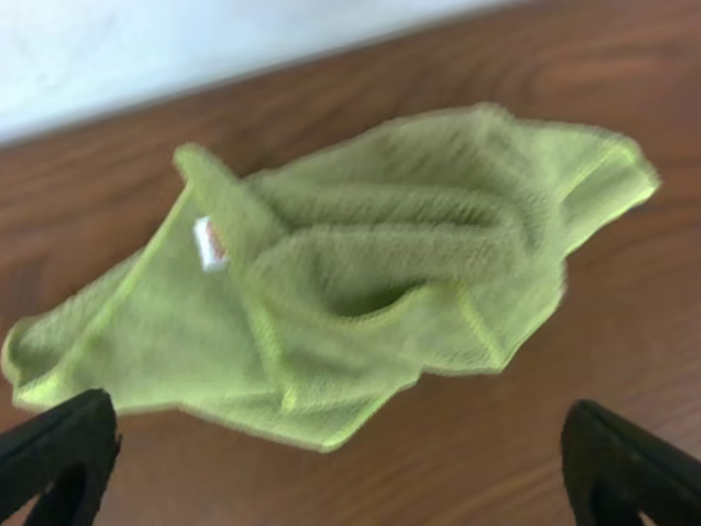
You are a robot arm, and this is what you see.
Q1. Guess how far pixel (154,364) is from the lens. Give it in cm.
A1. 17.8cm

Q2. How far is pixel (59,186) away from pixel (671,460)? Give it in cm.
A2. 25.3cm

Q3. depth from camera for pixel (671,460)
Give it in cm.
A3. 7.1cm

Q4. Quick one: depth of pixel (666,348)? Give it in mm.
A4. 225mm

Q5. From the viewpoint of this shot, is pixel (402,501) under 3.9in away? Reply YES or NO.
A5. NO

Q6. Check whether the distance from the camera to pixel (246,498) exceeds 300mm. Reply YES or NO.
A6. NO

